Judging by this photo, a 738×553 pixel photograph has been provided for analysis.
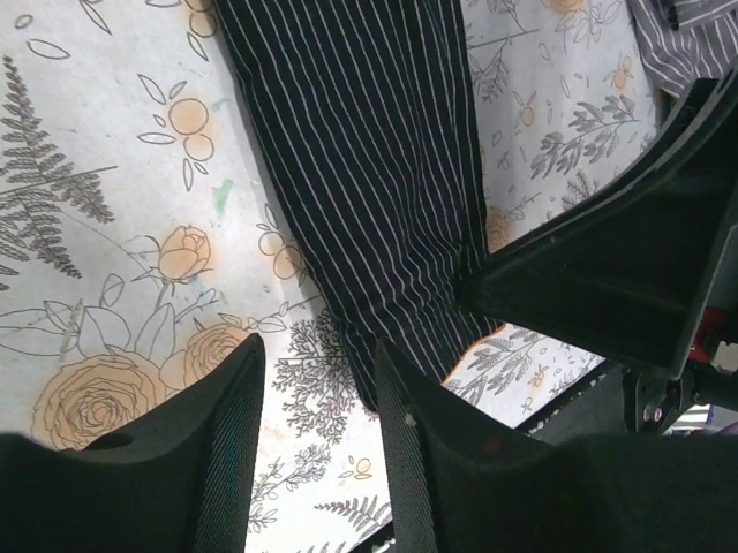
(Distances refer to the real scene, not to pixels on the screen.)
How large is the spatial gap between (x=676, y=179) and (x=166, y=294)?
0.169m

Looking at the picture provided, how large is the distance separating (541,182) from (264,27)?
170mm

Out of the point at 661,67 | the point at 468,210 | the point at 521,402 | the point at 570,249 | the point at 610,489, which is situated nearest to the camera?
the point at 610,489

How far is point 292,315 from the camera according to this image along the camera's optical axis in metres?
0.188

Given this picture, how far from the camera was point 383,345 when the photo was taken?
0.468 feet

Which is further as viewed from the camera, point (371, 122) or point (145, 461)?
point (371, 122)

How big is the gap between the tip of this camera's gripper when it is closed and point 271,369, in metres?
0.046

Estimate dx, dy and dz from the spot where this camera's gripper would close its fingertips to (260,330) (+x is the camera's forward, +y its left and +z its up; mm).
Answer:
(32, 26, 1)

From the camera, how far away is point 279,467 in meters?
0.195

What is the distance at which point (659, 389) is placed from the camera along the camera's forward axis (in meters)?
0.377

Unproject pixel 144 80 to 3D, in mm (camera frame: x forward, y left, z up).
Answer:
(144, 68, 59)

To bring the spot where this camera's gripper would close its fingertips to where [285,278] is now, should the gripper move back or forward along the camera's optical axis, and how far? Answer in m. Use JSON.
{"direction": "forward", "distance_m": 0.035}

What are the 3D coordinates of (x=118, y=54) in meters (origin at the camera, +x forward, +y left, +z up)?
(0.139, 0.073, 0.065)

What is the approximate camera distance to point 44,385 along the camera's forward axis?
0.455 ft

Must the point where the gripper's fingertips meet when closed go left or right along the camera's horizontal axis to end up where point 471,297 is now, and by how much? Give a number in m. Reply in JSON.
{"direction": "right", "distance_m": 0.056}

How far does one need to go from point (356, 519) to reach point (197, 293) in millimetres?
132

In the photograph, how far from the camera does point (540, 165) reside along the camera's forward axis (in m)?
0.269

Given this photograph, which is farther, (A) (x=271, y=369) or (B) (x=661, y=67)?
(B) (x=661, y=67)

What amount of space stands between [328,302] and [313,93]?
0.246ft

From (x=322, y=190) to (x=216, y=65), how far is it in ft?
0.176

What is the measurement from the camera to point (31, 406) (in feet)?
0.450

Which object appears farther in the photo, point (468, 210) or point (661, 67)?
point (661, 67)

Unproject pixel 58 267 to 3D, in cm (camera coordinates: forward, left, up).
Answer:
(13.7, 9.1, 0.3)

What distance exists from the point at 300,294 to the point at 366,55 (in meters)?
0.092

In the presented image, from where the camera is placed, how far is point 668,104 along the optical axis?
342mm

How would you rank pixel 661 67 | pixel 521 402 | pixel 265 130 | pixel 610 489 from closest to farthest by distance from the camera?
pixel 610 489 → pixel 265 130 → pixel 521 402 → pixel 661 67

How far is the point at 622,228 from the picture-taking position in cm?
17.8
